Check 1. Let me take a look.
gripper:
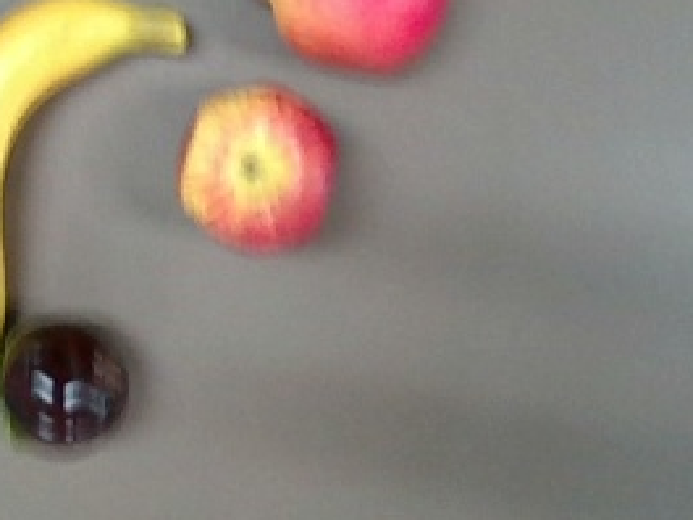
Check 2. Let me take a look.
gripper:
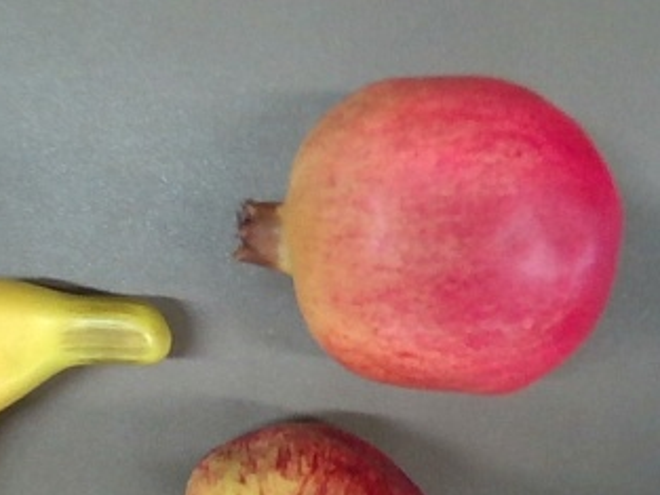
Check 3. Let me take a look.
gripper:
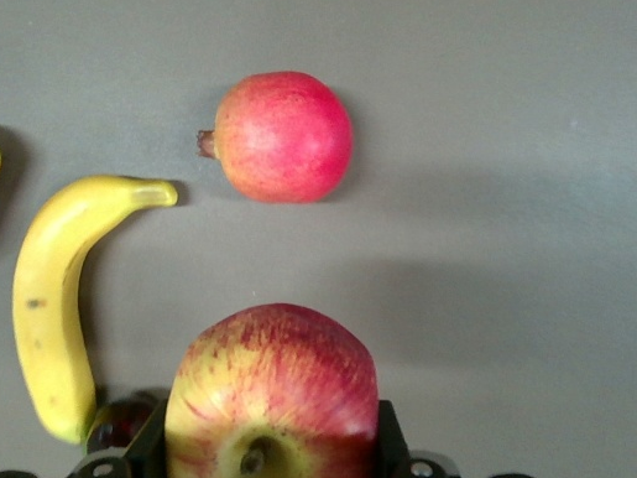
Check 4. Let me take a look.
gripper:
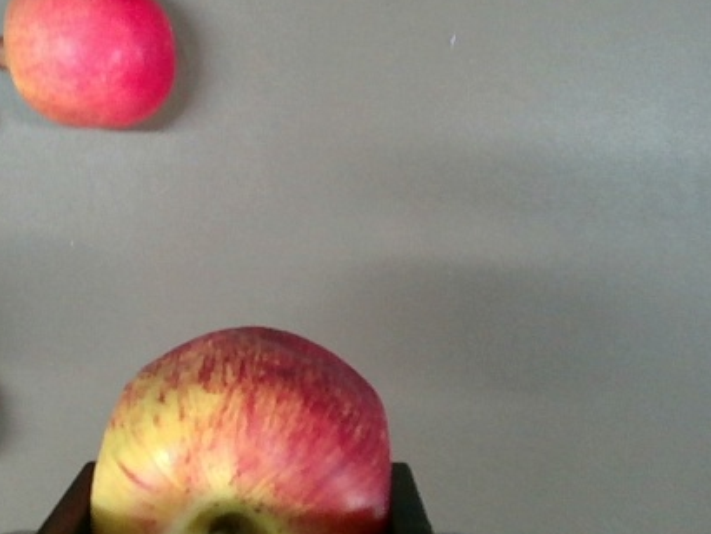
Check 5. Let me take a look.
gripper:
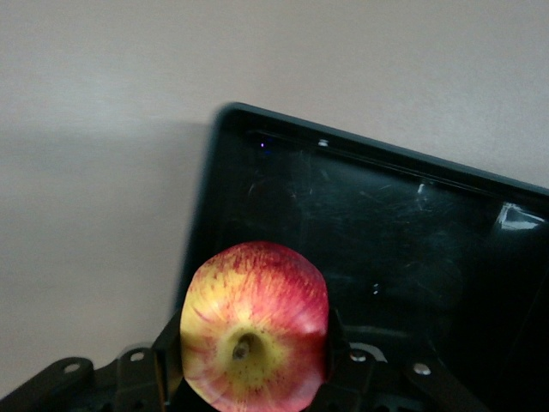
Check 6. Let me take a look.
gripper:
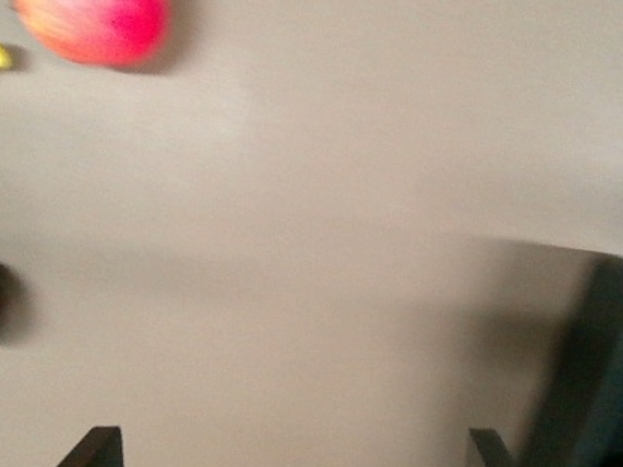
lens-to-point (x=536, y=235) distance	35.9 cm
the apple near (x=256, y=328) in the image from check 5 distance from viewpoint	13.1 cm
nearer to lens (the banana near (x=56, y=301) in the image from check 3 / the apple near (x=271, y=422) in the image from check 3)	the apple
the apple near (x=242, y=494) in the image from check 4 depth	13.0 cm
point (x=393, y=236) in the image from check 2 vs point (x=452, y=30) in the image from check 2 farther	point (x=452, y=30) in the image from check 2
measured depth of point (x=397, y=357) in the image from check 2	17.0 cm
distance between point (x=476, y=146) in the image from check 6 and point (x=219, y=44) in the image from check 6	17.3 cm
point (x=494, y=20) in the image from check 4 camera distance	35.9 cm
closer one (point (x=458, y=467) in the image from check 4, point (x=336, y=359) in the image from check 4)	point (x=336, y=359) in the image from check 4
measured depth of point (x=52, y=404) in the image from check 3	30.2 cm
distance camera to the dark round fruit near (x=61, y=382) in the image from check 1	43.3 cm
